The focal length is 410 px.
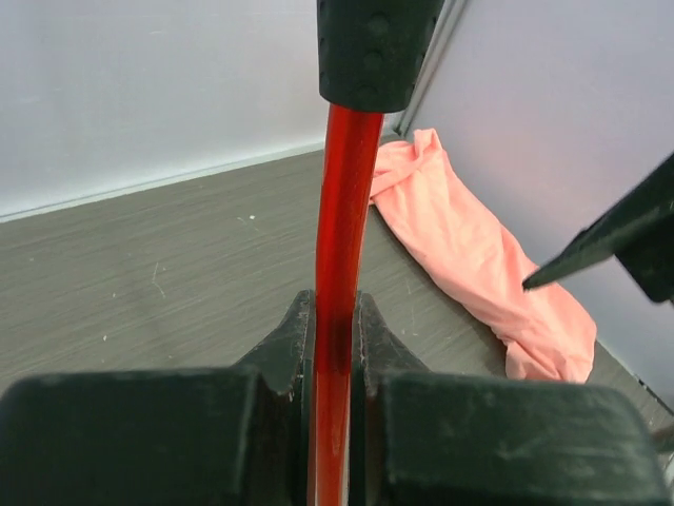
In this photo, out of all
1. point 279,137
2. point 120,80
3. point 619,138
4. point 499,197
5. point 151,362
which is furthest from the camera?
point 499,197

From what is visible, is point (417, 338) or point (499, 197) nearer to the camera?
point (417, 338)

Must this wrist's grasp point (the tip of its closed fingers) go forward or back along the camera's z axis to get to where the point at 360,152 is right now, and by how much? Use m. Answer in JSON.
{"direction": "back", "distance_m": 0.058}

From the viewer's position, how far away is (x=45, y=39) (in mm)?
429

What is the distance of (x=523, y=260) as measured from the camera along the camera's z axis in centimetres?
68.2

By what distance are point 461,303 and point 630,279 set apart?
28.6 centimetres

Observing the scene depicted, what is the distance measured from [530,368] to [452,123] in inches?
19.64

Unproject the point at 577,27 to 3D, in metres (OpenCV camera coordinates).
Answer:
(0.352, -0.331, 0.597)

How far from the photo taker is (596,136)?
0.625 metres

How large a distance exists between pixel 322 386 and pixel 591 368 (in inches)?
24.55

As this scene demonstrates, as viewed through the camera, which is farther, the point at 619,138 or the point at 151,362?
the point at 619,138

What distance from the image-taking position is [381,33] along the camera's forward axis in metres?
0.072

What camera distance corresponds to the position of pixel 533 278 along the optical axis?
229 mm

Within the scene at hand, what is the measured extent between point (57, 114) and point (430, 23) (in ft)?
1.832

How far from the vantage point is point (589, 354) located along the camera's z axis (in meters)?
0.613

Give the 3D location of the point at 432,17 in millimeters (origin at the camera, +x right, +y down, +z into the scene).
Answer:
(17, -43, 74)

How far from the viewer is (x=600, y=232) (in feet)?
0.708

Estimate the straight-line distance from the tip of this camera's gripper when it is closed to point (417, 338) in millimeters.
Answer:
451

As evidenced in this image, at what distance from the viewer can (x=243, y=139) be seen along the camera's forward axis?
2.266ft

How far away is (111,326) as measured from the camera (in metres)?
0.476

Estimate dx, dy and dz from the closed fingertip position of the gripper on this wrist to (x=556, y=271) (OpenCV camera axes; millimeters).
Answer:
(123, -8, 77)

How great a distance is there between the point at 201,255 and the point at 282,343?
50.4cm

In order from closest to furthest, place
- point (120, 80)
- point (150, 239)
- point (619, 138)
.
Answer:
point (120, 80), point (150, 239), point (619, 138)

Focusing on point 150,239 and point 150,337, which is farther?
point 150,239

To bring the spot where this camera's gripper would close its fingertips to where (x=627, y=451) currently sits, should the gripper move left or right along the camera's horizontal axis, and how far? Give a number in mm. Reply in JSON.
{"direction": "right", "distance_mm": 24}

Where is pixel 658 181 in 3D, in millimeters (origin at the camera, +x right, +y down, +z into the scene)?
(162, -37, 206)

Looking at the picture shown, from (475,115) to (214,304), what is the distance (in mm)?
585
